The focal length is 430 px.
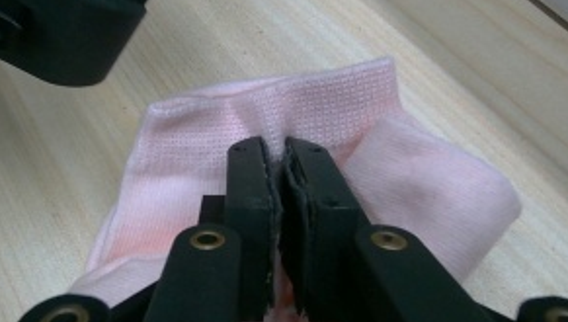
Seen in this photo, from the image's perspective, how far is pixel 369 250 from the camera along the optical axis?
6.6cm

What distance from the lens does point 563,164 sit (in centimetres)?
13.0

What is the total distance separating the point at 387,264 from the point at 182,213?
52 millimetres

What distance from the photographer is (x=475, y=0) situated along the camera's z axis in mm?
150

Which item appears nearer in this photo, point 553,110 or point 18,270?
point 18,270

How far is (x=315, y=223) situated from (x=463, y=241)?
3.1cm

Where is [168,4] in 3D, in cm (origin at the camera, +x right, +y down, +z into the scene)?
(-4.2, -5.7, 14.9)

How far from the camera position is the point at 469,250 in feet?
0.277

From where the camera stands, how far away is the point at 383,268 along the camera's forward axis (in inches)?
2.47

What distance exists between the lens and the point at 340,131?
98 millimetres

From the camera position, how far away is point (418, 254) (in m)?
0.066

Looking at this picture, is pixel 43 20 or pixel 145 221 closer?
pixel 43 20

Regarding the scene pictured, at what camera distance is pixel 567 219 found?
124 millimetres

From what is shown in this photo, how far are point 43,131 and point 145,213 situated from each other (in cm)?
6.0

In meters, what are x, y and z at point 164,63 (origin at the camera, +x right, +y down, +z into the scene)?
(-0.041, -0.033, 0.140)

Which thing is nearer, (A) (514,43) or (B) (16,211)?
(B) (16,211)

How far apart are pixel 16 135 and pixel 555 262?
0.162 metres

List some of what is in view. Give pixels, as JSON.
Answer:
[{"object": "pink sock", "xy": [389, 172]}]
